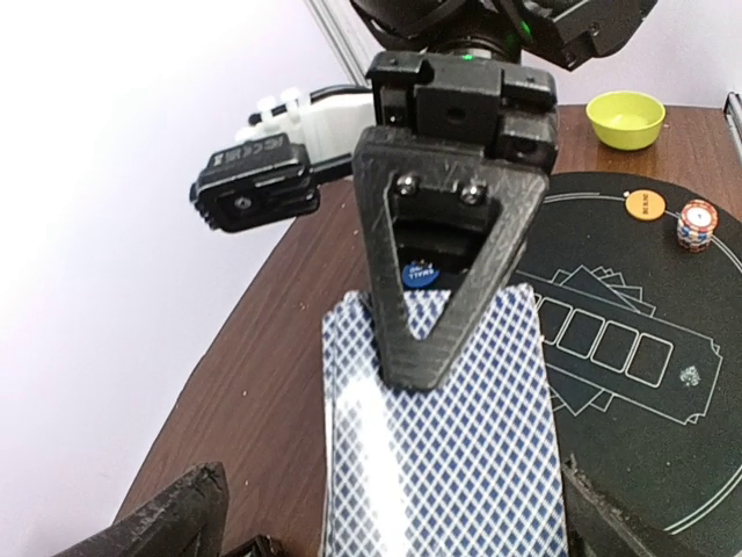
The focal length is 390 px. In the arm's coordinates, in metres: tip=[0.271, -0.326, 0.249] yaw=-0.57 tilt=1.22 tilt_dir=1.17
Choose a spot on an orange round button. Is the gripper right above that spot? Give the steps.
Orange round button: pixel (645, 203)
Going straight down, the gripper lands at: (386, 489)
Gap right in the image ≈ 0.230 m
Gap up in the image ≈ 0.308 m
Image right, in the arm's axes = (cos(yaw), sin(yaw)) = (cos(-0.57), sin(-0.57)) = (0.842, -0.540)
Image up, in the arm's axes = (-sin(yaw), cos(yaw)) = (0.540, 0.842)
Move = gap right * image right + gap up * image up = 0.230 * (0.842, -0.540) + 0.308 * (0.540, 0.842) = (0.360, 0.135) m
Target = tip + move = (0.271, -0.326) + (0.360, 0.135) = (0.631, -0.191) m
Distance to move = sqrt(0.360^2 + 0.135^2) = 0.384 m
Lined up (within 0.02 m)? 0.384 >= 0.02, so no
